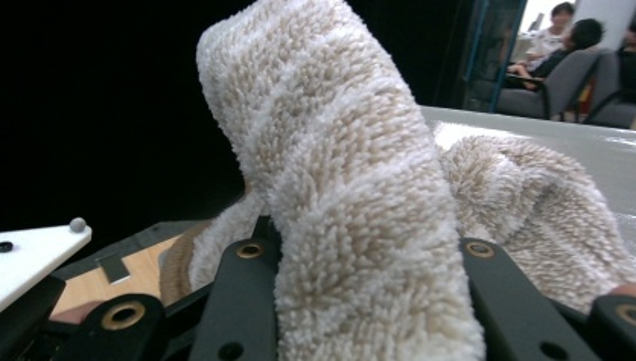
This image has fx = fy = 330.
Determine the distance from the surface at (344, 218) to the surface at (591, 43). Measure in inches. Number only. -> 144.2
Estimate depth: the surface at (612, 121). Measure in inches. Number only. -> 108.8
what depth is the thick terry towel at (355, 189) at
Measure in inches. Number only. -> 2.6
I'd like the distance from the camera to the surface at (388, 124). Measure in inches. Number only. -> 2.7
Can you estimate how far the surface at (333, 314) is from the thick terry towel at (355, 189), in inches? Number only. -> 1.0
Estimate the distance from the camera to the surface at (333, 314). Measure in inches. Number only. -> 2.5
